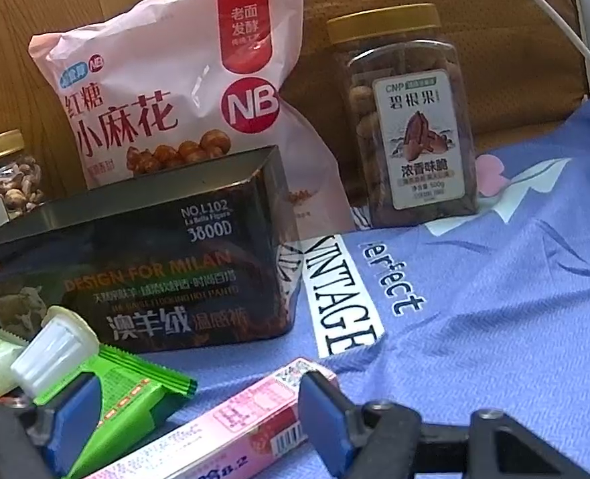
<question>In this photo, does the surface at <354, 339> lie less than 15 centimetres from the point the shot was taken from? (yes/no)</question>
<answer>no</answer>
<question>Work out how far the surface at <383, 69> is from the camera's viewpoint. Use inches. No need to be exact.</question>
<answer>I'd estimate 13 inches.</answer>
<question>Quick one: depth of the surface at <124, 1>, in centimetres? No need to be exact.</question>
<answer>About 39 centimetres.</answer>
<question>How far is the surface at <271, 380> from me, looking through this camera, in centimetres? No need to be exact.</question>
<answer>It's roughly 19 centimetres from the lens.</answer>
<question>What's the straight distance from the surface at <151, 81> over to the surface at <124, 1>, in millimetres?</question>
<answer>Approximately 110 millimetres.</answer>
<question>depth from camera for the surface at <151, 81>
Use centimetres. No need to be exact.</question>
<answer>About 35 centimetres from the camera.</answer>
